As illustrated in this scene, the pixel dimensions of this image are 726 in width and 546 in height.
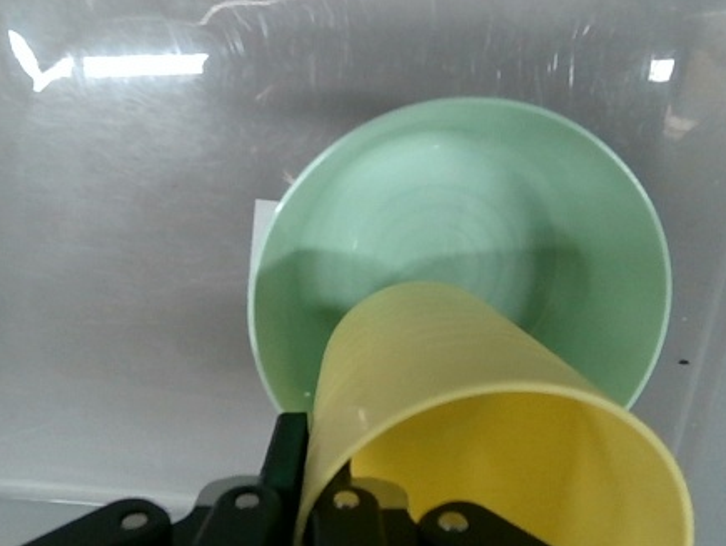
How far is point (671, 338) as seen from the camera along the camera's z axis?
0.243 m

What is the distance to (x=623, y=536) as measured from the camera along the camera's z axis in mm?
145

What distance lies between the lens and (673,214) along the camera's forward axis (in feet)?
0.747

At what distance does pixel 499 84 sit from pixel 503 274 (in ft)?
0.215

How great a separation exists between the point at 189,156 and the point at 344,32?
65 millimetres

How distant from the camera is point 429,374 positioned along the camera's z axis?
0.127 meters

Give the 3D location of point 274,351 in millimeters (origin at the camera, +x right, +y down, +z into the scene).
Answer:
(-27, 24, 202)

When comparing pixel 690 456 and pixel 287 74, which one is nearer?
pixel 287 74

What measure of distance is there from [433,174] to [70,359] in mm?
144

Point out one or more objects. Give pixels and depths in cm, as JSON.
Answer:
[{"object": "cup", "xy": [481, 441], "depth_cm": 19.5}, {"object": "bowl", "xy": [464, 217], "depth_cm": 22.3}, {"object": "box", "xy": [64, 259], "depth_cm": 21.9}]

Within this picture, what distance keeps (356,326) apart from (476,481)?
0.055m

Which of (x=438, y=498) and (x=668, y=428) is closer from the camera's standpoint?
(x=438, y=498)

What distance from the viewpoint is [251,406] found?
24.1 centimetres

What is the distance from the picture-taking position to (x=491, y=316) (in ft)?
0.581

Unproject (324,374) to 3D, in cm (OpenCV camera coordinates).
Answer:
(-1.0, 2.6, 17.1)

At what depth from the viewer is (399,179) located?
0.218 meters

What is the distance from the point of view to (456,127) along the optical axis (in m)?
0.210

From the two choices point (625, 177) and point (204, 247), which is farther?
point (204, 247)
